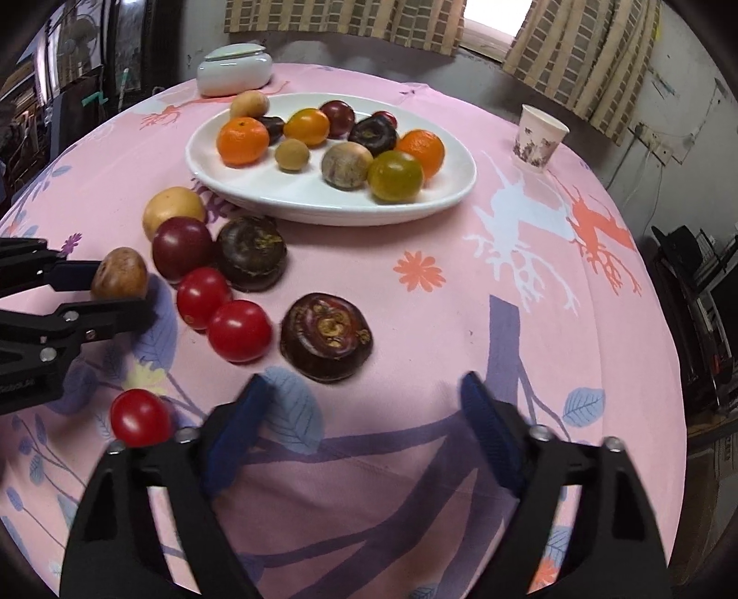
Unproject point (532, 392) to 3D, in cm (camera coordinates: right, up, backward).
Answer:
(9.8, -5.4, -13.9)

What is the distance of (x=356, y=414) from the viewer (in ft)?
0.403

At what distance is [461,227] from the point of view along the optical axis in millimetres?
211

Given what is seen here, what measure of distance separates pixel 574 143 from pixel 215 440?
3.937ft

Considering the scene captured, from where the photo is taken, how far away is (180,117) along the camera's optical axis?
27.3cm

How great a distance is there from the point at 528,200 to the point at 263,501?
1.114ft

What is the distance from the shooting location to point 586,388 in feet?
0.465

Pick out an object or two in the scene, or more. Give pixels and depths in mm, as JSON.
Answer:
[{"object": "dark purple mangosteen", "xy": [326, 339], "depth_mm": 119}]

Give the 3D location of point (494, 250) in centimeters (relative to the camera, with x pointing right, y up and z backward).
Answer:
(10.0, 3.9, -20.2)

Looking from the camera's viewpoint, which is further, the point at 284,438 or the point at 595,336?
the point at 595,336

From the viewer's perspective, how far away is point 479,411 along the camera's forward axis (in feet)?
0.300

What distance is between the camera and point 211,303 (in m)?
0.120

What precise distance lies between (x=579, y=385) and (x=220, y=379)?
214 mm

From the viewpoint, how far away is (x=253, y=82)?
34.3 centimetres

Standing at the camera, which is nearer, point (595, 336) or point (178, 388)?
point (178, 388)

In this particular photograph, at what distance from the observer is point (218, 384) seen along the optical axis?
0.118 metres

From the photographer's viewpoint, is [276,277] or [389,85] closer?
[276,277]

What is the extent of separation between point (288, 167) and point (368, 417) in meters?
0.186
